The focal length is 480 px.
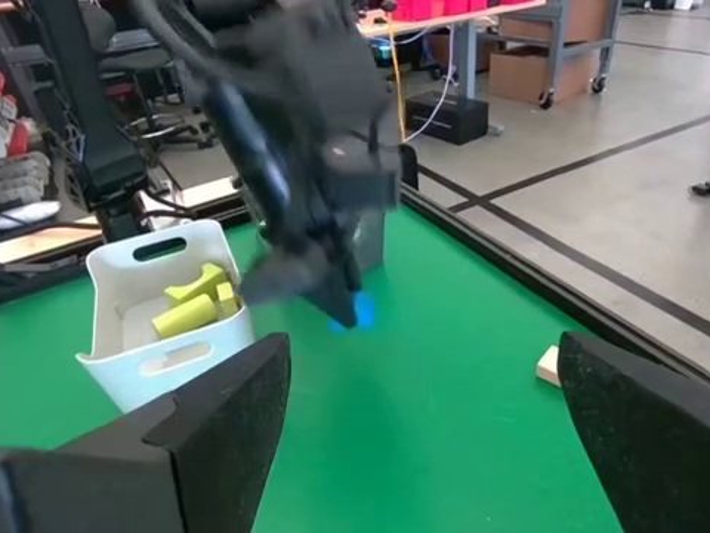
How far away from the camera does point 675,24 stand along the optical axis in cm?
489.0

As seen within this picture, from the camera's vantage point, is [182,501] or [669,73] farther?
[669,73]

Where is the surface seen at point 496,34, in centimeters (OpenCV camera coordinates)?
(105.7, -173.0, 351.3)

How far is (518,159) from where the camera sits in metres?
2.793

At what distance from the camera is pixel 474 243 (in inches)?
22.74

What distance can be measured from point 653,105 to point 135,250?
381.5 cm

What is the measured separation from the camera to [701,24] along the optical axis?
4811 millimetres

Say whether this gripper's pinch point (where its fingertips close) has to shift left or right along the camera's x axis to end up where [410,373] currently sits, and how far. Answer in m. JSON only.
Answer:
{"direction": "right", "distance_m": 0.035}

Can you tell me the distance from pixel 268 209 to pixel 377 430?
0.195 meters

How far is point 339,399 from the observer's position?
0.415 m

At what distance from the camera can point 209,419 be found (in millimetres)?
68

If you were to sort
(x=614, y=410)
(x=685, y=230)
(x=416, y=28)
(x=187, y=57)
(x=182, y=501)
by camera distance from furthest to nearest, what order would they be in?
(x=416, y=28) → (x=685, y=230) → (x=187, y=57) → (x=614, y=410) → (x=182, y=501)

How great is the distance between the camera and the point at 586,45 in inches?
129.14

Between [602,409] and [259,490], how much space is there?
2.55 inches

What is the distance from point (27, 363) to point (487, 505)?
46.5cm

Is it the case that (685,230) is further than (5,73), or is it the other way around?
(5,73)

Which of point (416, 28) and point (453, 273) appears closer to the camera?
point (453, 273)

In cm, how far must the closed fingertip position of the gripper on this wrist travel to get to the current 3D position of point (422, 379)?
32.8

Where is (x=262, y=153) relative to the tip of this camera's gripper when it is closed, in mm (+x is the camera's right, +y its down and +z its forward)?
(-77, -95, 213)

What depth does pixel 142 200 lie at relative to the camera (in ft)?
2.082

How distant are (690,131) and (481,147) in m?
1.310

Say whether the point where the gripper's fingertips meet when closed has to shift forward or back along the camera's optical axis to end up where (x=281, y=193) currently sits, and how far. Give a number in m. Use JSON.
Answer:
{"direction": "forward", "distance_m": 0.220}

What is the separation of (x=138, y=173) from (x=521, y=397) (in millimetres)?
495

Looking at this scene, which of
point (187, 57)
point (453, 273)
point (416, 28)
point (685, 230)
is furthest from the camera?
point (416, 28)

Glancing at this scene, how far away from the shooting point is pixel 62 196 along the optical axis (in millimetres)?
2757

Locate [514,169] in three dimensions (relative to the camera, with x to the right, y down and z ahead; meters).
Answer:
(0.903, -0.549, 2.667)

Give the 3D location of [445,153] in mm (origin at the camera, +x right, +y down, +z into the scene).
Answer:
(571, -706, 2965)
